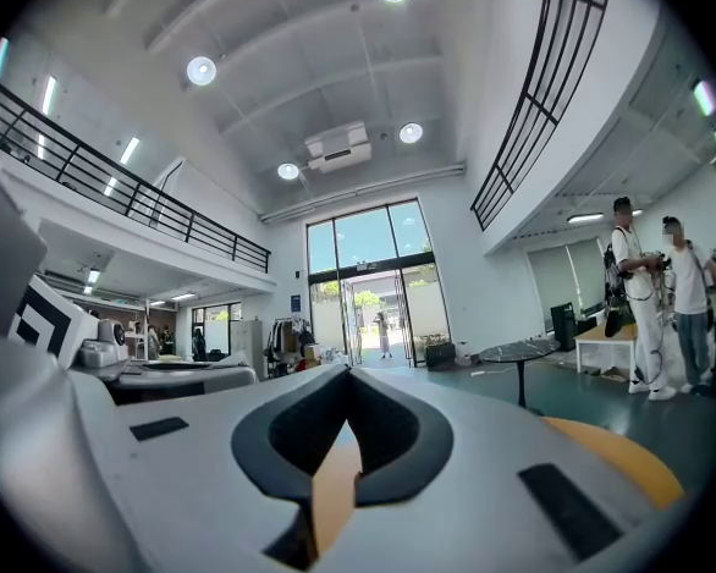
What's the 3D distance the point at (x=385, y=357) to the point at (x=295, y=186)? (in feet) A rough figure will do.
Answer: 17
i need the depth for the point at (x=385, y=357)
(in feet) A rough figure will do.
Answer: 14
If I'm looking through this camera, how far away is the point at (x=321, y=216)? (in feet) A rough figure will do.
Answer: 16
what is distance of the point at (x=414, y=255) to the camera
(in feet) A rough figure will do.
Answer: 14
